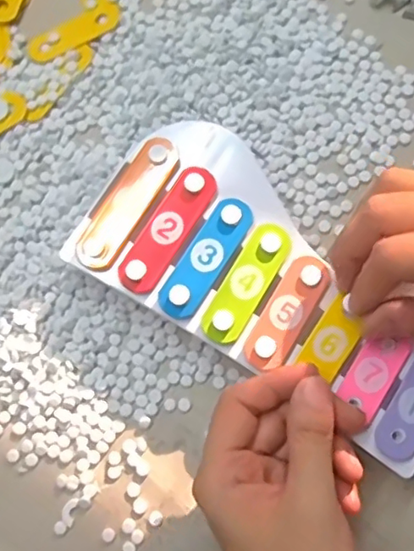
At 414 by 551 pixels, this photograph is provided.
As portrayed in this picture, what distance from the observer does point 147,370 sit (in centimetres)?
35.1

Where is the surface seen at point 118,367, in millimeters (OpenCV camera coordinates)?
(-53, 56, 352)

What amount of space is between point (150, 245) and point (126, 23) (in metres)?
0.168

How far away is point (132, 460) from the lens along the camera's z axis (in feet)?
1.118

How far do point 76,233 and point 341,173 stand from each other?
0.549 feet

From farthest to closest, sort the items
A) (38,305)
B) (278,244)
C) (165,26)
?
1. (165,26)
2. (38,305)
3. (278,244)

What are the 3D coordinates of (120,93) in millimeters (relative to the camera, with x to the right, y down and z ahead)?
(-56, -118, 381)

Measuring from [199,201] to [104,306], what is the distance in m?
0.088

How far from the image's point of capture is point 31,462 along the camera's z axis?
1.125ft

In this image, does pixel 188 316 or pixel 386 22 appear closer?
pixel 188 316

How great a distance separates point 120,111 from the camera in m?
0.379

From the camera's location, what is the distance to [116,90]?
0.382m

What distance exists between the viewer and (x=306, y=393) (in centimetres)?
28.0

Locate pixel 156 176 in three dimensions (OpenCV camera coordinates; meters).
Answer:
(-0.029, -0.057, 0.338)

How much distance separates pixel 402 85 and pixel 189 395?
0.786 feet

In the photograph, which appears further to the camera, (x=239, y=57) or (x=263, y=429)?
(x=239, y=57)

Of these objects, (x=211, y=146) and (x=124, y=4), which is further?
(x=124, y=4)

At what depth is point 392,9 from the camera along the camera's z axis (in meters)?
0.389

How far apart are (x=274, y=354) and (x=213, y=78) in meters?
0.186

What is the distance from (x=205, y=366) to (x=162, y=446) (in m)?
0.052

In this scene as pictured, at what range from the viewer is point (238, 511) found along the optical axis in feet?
0.860

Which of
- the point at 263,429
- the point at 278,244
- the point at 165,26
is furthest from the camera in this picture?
the point at 165,26

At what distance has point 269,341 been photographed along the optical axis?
310 mm
